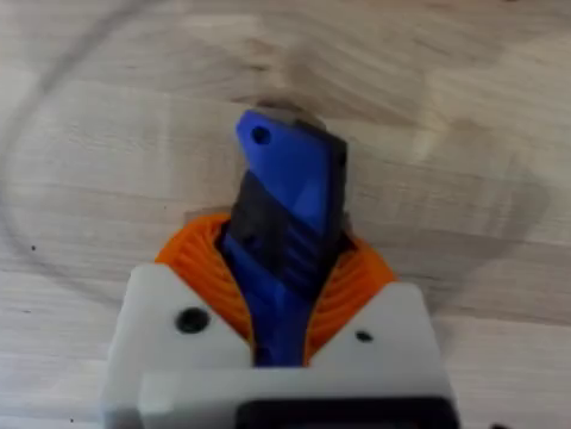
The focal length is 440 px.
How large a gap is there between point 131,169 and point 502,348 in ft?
0.699

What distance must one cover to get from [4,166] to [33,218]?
25mm

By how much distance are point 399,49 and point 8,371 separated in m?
0.241

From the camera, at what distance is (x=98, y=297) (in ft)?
0.680

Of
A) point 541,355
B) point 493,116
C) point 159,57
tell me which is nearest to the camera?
point 159,57

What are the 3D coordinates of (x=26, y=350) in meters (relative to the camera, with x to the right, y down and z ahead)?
(-0.129, 0.068, 0.215)

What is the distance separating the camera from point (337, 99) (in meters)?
0.183

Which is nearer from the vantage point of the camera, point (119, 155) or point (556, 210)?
point (119, 155)

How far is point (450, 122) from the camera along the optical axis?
0.627ft

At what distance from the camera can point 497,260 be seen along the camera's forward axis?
0.220 m

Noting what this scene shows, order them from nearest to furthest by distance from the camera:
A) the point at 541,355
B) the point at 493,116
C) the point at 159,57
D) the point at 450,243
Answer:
the point at 159,57
the point at 493,116
the point at 450,243
the point at 541,355

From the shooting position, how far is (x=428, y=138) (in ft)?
0.634

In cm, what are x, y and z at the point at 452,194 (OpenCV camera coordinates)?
(7.7, -0.9, 20.4)

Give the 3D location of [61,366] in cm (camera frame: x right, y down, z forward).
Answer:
(-11.4, 7.7, 22.0)

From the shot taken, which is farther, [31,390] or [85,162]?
[31,390]

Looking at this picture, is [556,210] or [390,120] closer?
[390,120]

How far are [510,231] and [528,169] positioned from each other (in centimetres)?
3.1

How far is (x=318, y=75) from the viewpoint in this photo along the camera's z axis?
0.587 feet

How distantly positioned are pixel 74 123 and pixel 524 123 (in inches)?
7.61

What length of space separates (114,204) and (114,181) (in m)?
0.011

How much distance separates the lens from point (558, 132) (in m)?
0.197

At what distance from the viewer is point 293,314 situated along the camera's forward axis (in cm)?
17.1

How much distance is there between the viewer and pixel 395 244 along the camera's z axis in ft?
0.693
